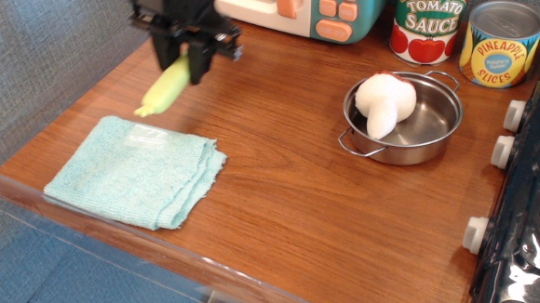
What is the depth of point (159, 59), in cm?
50.3
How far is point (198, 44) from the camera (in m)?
0.473
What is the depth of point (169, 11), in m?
0.461
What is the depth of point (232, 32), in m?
0.463
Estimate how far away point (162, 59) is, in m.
0.500
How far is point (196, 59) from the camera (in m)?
0.485
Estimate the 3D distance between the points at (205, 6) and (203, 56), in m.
0.041
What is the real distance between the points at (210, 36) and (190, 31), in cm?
2.2
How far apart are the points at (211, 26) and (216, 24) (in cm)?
0.5
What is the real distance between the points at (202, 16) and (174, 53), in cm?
5.6
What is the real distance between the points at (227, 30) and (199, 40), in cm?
2.7
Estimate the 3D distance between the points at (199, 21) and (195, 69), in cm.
4.6
